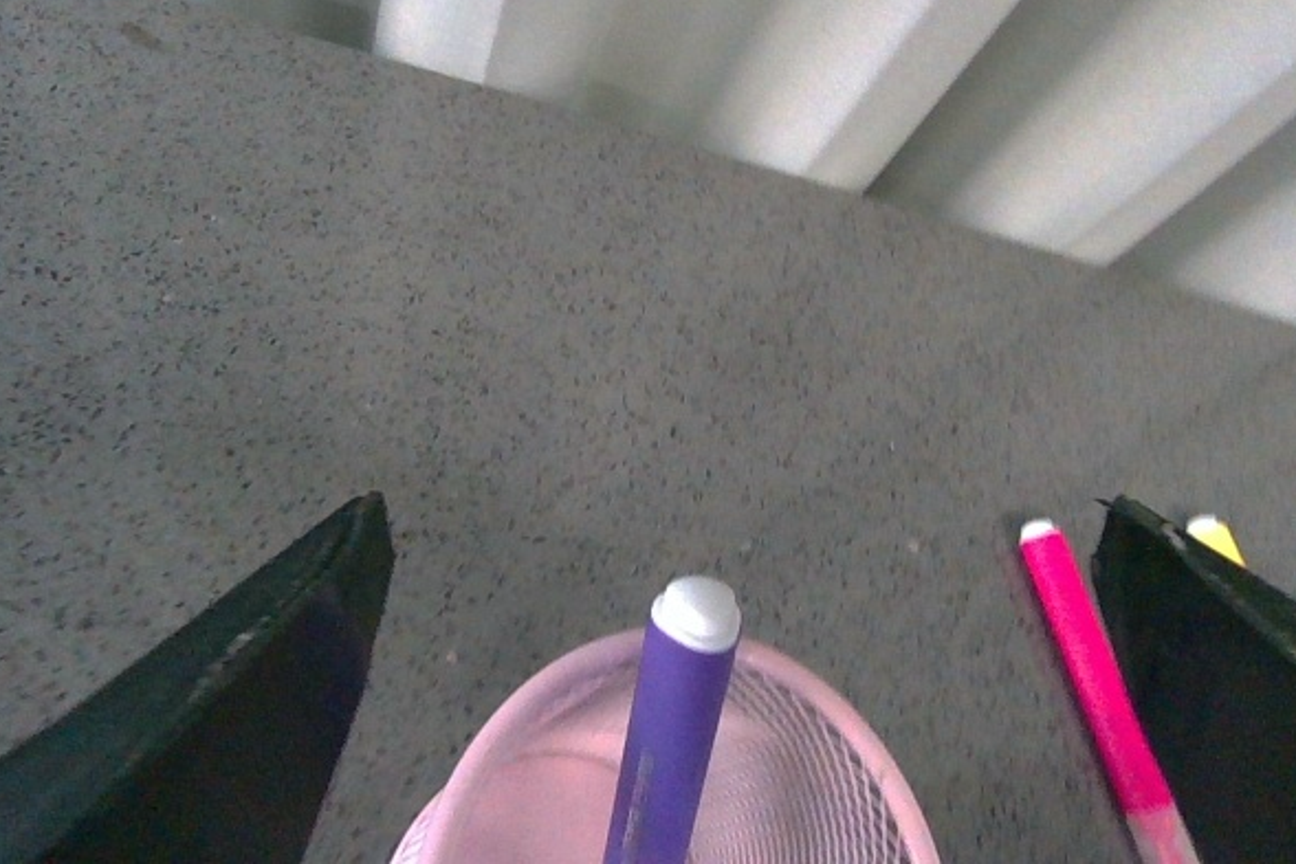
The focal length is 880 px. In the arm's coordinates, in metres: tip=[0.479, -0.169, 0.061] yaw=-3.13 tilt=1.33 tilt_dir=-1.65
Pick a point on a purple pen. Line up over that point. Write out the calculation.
Purple pen: pixel (672, 733)
Going straight down, the gripper lands at: (568, 724)
Error right in the image ≈ 0.015 m
Error up in the image ≈ -0.001 m
Image right, in the arm's axes = (cos(yaw), sin(yaw)) = (cos(-3.13), sin(-3.13)) = (-1.000, -0.012)
Image up, in the arm's axes = (-sin(yaw), cos(yaw)) = (0.012, -1.000)
Move = error right × image right + error up × image up = 0.015 × (-1.000, -0.012) + (-0.001) × (0.012, -1.000) = (-0.015, 0.001) m
Target = tip + move = (0.479, -0.169) + (-0.015, 0.001) = (0.464, -0.168) m
Length of the move = √((-0.015)² + 0.001²) = 0.015 m
Lined up before the move (within 0.02 m)? 0.015 < 0.02, so yes
